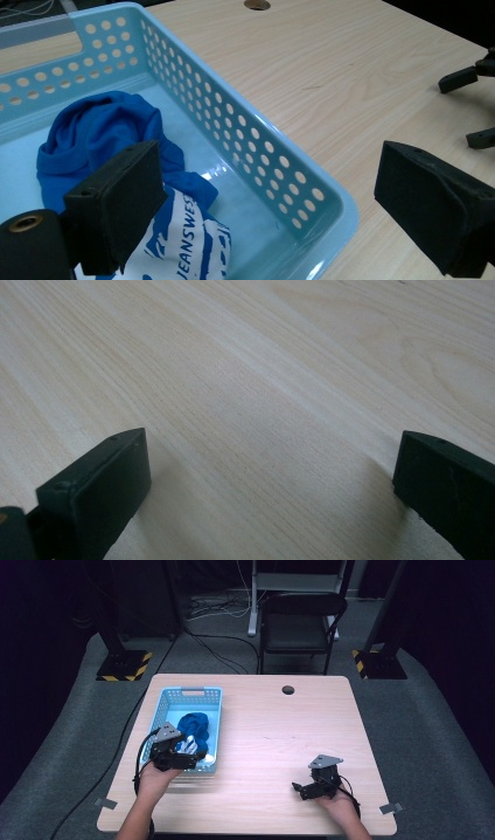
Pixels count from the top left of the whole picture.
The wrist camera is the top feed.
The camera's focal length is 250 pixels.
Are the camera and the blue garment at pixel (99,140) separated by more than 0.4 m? No
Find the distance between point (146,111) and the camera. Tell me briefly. Point (146,111) lies at roughly 18.2 cm from the camera.
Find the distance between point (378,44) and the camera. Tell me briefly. The distance between the lens and point (378,44) is 41.8 cm.
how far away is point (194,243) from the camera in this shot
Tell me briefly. The range from the camera to point (194,243) is 15.2 cm.
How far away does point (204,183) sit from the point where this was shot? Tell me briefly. The range from the camera to point (204,183) is 20.3 cm.
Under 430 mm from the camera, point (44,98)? Yes
